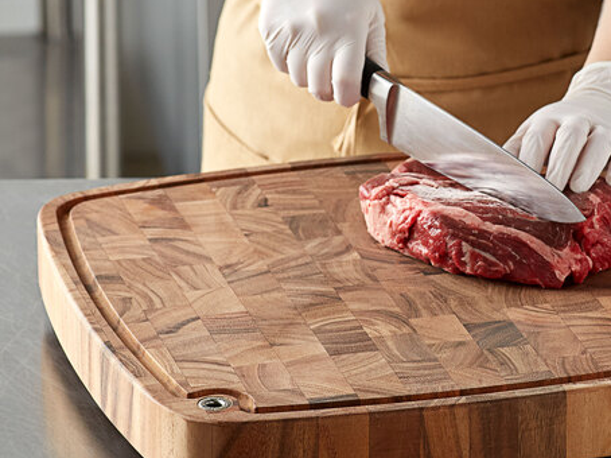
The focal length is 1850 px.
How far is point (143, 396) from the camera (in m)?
1.225
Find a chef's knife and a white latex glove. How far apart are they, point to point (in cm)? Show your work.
Chef's knife: at (459, 150), depth ≈ 147.5 cm
White latex glove: at (311, 4), depth ≈ 153.8 cm
Difference across the image ≈ 17.2 cm
Depth difference = 153.8 - 147.5 = 6.3 cm
Straight-line distance = sqrt(difference across the image^2 + depth difference^2) = sqrt(17.2^2 + 6.3^2) = 18.3 cm
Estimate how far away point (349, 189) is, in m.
1.575
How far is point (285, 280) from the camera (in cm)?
140.5
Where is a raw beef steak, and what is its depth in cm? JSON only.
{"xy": [494, 229], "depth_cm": 142.8}
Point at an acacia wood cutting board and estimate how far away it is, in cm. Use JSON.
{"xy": [389, 334], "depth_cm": 132.3}
